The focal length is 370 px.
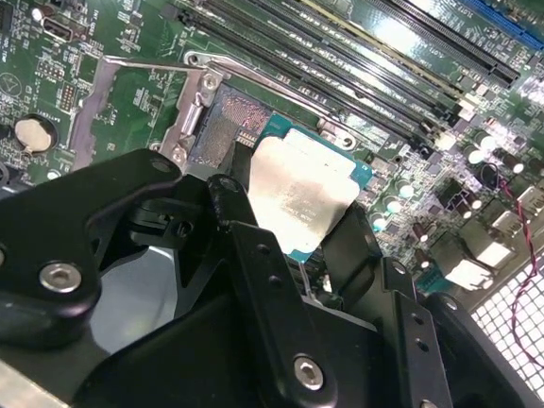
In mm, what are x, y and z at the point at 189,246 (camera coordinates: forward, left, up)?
(108, 24, -12)

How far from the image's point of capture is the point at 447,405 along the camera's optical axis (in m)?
0.07

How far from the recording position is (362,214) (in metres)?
0.14

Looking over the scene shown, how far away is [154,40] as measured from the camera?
18.9cm

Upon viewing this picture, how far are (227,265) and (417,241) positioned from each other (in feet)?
0.64

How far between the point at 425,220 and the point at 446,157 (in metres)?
0.04

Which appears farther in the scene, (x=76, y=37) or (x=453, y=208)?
(x=453, y=208)

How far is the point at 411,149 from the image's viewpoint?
8.49 inches

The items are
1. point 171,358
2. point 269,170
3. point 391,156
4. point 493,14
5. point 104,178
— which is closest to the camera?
point 171,358

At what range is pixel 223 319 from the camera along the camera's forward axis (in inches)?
2.90

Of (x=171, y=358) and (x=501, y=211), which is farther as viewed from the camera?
(x=501, y=211)

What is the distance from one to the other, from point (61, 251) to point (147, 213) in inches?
1.41

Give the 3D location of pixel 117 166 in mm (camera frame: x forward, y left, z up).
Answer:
(94, 39, 9)

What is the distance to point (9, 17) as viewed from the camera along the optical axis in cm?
18.3

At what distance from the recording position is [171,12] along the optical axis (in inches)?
6.52

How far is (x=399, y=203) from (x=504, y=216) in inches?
2.39

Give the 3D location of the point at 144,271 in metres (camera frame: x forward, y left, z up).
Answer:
(0.229, 0.079, -0.042)

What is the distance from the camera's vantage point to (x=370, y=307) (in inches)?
4.22

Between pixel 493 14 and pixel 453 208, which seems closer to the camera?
pixel 493 14

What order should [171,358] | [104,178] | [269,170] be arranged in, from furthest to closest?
1. [269,170]
2. [104,178]
3. [171,358]

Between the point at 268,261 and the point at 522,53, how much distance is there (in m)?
0.19

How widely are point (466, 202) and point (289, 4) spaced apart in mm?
150

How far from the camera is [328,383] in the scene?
62 mm
